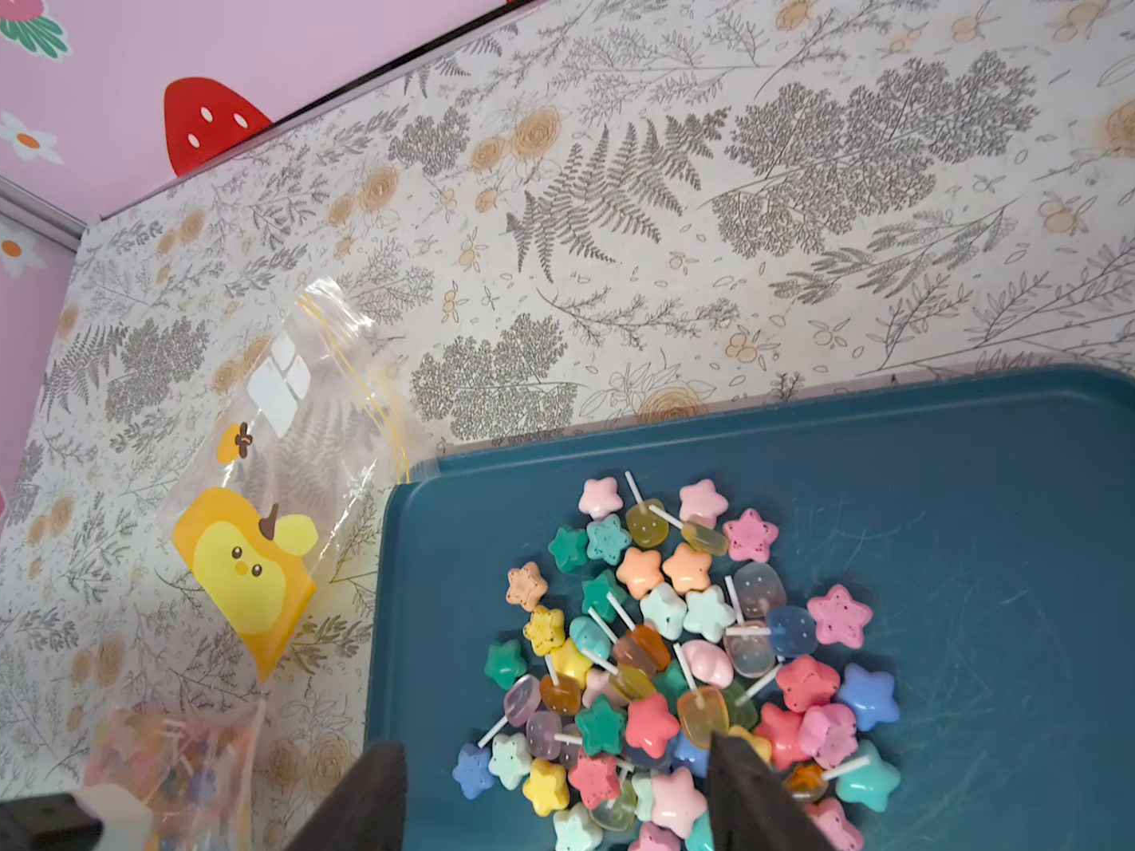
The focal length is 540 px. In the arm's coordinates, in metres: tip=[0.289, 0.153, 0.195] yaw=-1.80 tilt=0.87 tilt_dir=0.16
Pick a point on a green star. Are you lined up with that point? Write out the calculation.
Green star: at (601, 722)
Spot straight below the gripper: (706, 710)
Offset right in the image ~ -0.047 m
Offset up in the image ~ -0.007 m
Image right, in the arm's axes = (cos(yaw), sin(yaw)) = (cos(-1.80), sin(-1.80)) = (-0.227, -0.974)
Image up, in the arm's axes = (-sin(yaw), cos(yaw)) = (0.974, -0.227)
Move = offset right * image right + offset up * image up = -0.047 * (-0.227, -0.974) + (-0.007) * (0.974, -0.227) = (0.004, 0.047) m
New position = tip + move = (0.289, 0.153) + (0.004, 0.047) = (0.293, 0.200) m
Length of the move = sqrt(0.004**2 + 0.047**2) = 0.047 m
Lined up (within 0.02 m)? 0.047 >= 0.02, so no
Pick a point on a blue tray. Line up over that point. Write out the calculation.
Blue tray: at (1101, 819)
Spot straight below the gripper: (706, 710)
Offset right in the image ~ 0.130 m
Offset up in the image ~ -0.030 m
Image right, in the arm's axes = (cos(yaw), sin(yaw)) = (cos(-1.80), sin(-1.80)) = (-0.227, -0.974)
Image up, in the arm's axes = (-sin(yaw), cos(yaw)) = (0.974, -0.227)
Move = offset right * image right + offset up * image up = 0.130 * (-0.227, -0.974) + (-0.030) * (0.974, -0.227) = (-0.059, -0.120) m
New position = tip + move = (0.289, 0.153) + (-0.059, -0.120) = (0.230, 0.033) m
Length of the move = sqrt((-0.059)**2 + (-0.120)**2) = 0.134 m
Lined up already (within 0.02 m)? 0.134 >= 0.02, so no
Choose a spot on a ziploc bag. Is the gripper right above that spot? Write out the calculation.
Ziploc bag: at (315, 436)
Spot straight below the gripper: (706, 710)
Offset right in the image ~ -0.284 m
Offset up in the image ~ 0.171 m
Image right, in the arm's axes = (cos(yaw), sin(yaw)) = (cos(-1.80), sin(-1.80)) = (-0.227, -0.974)
Image up, in the arm's axes = (-sin(yaw), cos(yaw)) = (0.974, -0.227)
Move = offset right * image right + offset up * image up = -0.284 * (-0.227, -0.974) + 0.171 * (0.974, -0.227) = (0.231, 0.238) m
New position = tip + move = (0.289, 0.153) + (0.231, 0.238) = (0.520, 0.391) m
Length of the move = sqrt(0.231**2 + 0.238**2) = 0.332 m
Lined up (within 0.02 m)? 0.332 >= 0.02, so no
